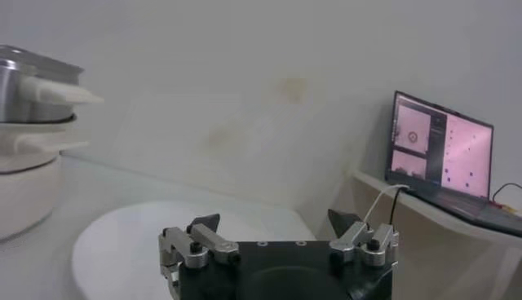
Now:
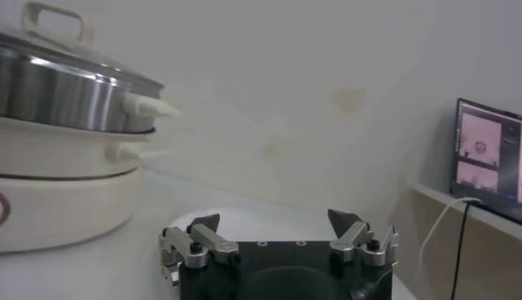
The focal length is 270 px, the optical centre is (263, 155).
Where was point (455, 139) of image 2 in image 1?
[391, 130]
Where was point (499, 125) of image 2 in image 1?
[429, 116]
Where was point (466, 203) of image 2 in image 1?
[396, 189]
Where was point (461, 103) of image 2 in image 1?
[398, 96]
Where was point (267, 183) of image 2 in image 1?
[213, 173]
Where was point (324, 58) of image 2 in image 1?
[270, 46]
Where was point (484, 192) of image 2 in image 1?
[414, 179]
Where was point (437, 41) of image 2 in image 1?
[378, 36]
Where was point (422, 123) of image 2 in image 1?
[363, 114]
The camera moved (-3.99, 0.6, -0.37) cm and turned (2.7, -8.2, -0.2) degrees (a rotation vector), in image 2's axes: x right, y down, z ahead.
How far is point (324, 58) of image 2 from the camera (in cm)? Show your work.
In image 1: (270, 46)
Lens distortion: small
Without the rotation = (270, 46) rotated by (-2.7, 8.2, 0.2) degrees = (309, 59)
Shift in x = 309 - 324 = -15 px
Pixels from centre = 309 - 263 = 46 px
Depth = (focal length · move right - pixels from centre · move ahead) / shift = (270 · (-3.99) - 46 · (-0.37)) / (-15) = (-1077.3 - (-17.02)) / (-15) = -1060.28 / (-15) = 70.7 cm
